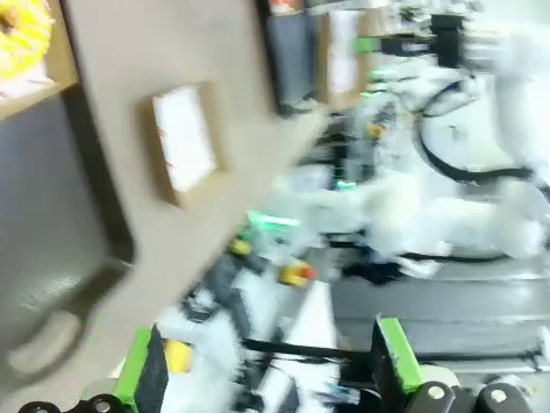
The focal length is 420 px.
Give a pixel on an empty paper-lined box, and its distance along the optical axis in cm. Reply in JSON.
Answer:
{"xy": [186, 140], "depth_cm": 55.4}

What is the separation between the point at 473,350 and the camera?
11.421 ft

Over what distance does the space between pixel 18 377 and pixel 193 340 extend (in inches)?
21.67

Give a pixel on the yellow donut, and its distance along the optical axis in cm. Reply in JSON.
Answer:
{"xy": [1, 26], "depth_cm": 25.5}

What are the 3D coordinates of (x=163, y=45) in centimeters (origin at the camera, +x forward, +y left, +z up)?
(49.8, 14.2, 20.5)

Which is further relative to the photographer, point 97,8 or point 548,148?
point 548,148

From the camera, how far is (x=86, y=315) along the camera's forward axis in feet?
1.19

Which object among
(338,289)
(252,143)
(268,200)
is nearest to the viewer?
(252,143)

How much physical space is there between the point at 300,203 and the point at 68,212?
790 mm

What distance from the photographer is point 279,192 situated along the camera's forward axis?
1.14 meters

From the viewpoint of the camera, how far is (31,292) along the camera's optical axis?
326 millimetres

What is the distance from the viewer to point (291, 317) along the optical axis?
128.0 centimetres

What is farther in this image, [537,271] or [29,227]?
[537,271]

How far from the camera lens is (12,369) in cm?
29.0

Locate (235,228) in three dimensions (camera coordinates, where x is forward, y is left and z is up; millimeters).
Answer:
(685, 64, -36)

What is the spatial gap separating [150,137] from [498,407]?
467 millimetres

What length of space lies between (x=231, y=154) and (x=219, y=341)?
464 mm

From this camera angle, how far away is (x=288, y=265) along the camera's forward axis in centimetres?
125.0

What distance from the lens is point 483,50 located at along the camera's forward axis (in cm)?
53.7
